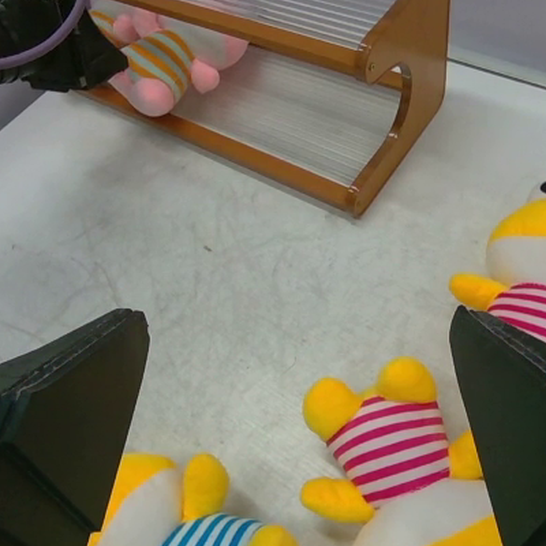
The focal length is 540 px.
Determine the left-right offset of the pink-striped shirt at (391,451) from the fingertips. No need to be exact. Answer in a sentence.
Seen from the wrist camera, the pink-striped shirt at (391,451) is offset from the fingertips by 6 centimeters to the right.
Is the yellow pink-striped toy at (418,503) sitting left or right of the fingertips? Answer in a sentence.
Relative to my fingers, the yellow pink-striped toy at (418,503) is on my right.
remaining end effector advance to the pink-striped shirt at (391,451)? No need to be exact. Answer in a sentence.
The axial distance from the jaws to the pink-striped shirt at (391,451) is 4 centimeters.
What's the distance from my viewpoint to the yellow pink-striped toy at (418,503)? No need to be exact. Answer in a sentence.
From the lens, the yellow pink-striped toy at (418,503) is about 32 centimeters away.
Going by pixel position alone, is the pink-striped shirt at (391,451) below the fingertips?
Yes.
